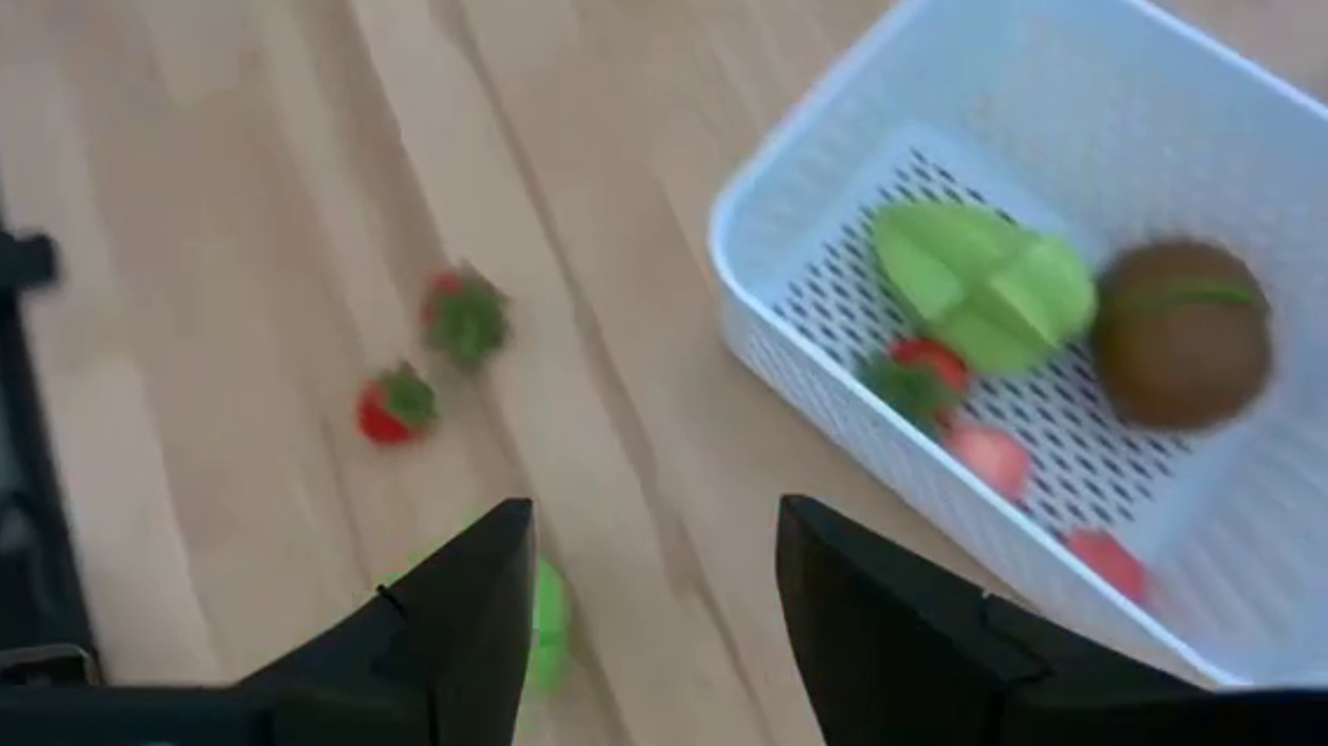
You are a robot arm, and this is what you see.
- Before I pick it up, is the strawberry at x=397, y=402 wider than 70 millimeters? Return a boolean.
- false
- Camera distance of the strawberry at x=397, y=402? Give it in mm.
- approx. 287 millimeters
